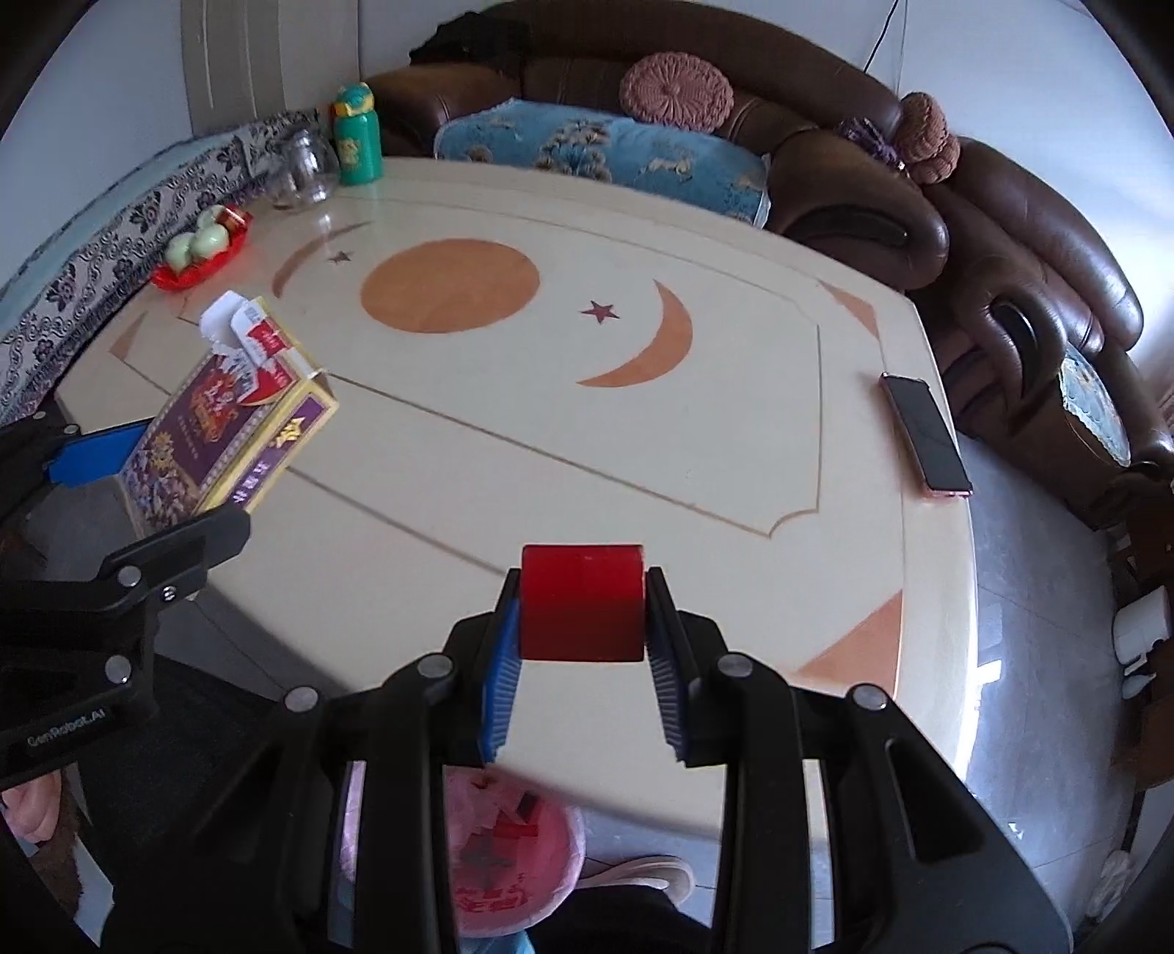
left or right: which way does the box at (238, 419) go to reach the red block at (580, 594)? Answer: right
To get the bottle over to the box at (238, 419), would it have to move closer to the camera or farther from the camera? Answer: closer
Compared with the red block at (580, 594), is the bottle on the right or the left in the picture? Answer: left
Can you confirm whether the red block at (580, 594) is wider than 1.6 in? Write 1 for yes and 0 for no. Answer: 0
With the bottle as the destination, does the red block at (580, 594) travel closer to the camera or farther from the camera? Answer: farther
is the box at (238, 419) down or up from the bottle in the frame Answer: down
